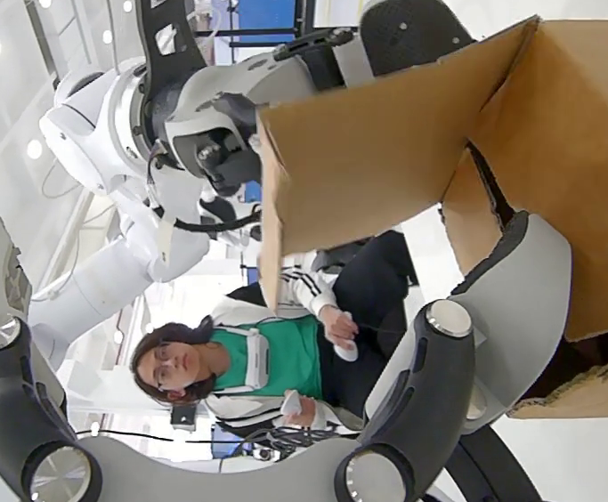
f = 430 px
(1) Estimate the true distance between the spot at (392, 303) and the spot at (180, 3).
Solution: Roughly 1134 mm in a straight line.
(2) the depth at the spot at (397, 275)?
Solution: It's about 1245 mm away.
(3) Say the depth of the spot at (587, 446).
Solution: Depth: 225 mm.
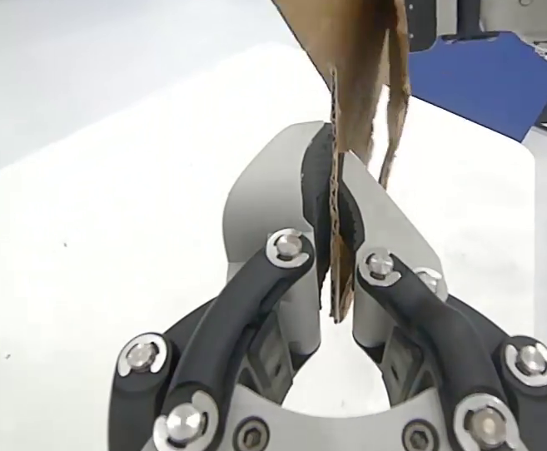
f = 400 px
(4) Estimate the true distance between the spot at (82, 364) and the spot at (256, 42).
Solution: Roughly 2473 mm in a straight line.
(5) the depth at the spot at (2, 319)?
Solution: It's about 360 mm away.
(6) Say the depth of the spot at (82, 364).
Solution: Depth: 345 mm.
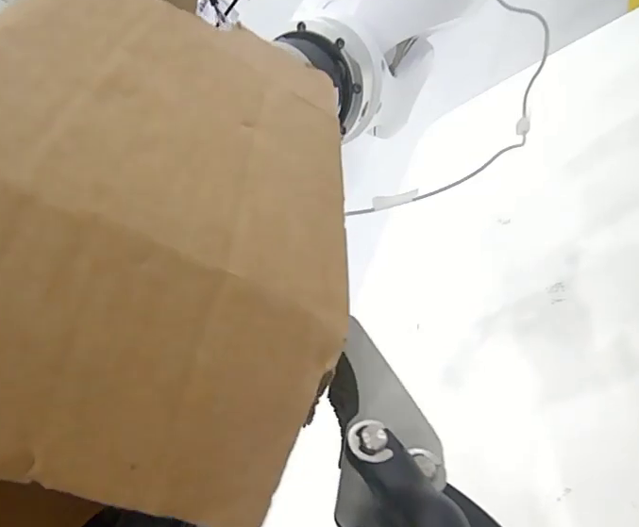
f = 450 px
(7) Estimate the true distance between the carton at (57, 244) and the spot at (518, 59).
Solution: Roughly 2555 mm in a straight line.
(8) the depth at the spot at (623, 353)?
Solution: It's about 358 mm away.
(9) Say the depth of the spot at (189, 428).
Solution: Depth: 65 mm.
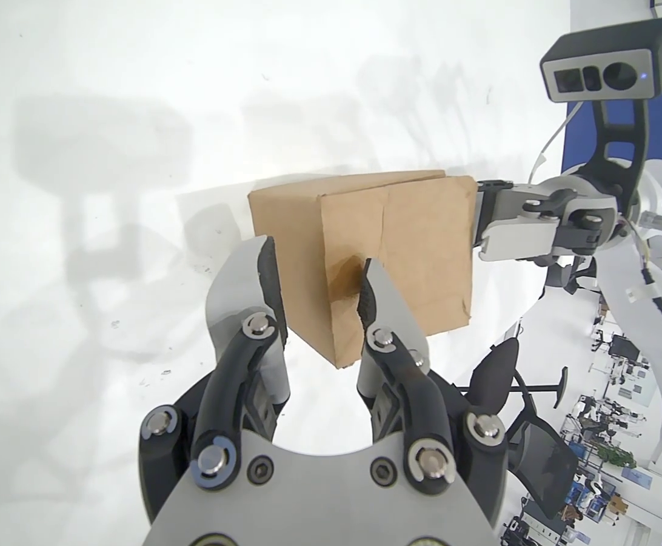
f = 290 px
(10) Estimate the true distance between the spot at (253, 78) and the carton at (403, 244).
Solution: Roughly 127 mm in a straight line.
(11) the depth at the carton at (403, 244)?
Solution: It's about 138 mm away.
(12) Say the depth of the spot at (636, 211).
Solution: Depth: 209 mm.
